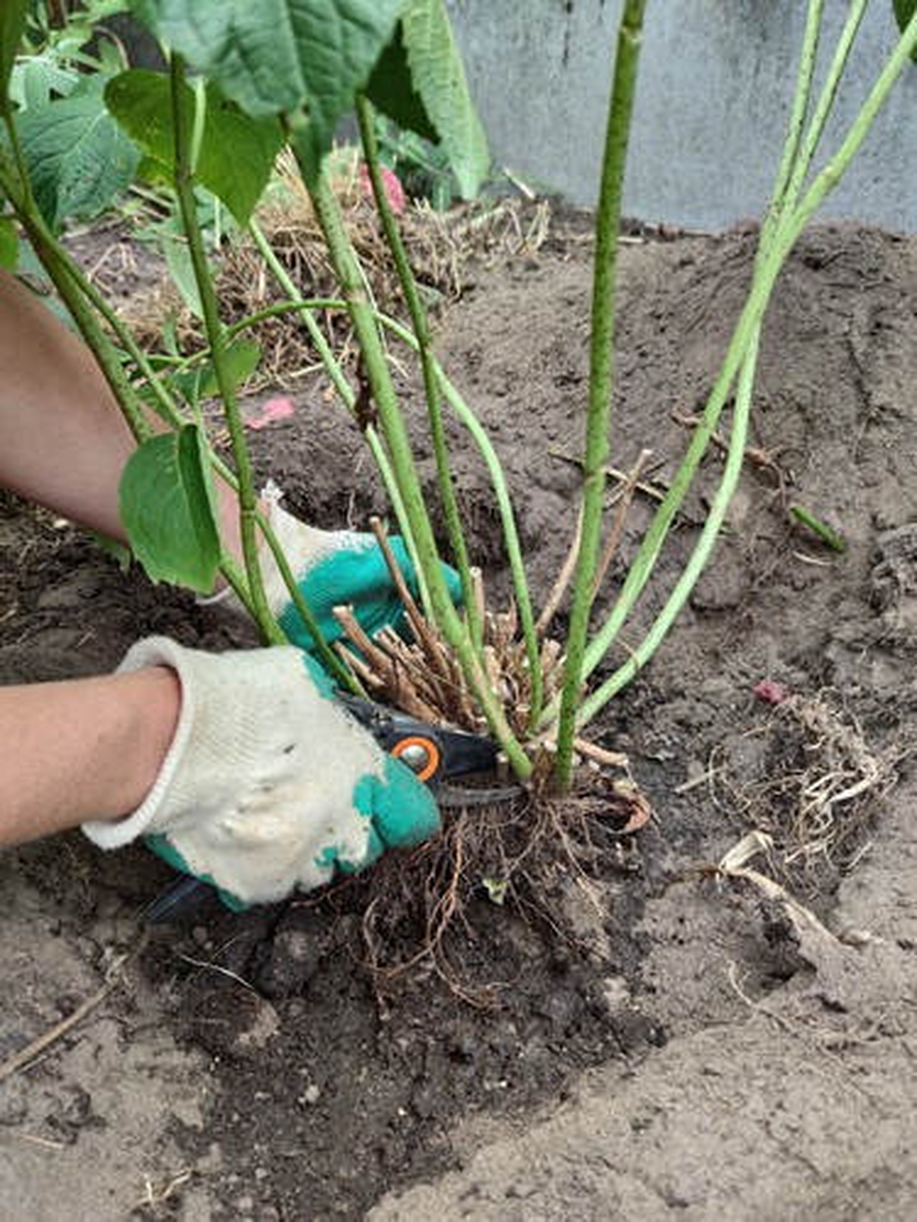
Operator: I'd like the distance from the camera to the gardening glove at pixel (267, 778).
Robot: 91.2 centimetres
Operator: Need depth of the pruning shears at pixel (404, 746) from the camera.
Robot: 97.6 centimetres
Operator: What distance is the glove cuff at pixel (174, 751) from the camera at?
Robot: 88.1 centimetres
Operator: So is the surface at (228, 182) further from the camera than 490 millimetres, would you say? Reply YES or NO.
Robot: YES
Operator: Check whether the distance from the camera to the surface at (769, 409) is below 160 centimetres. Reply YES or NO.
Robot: YES
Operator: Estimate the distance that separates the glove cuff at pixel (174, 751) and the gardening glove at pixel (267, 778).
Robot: 5.3 centimetres
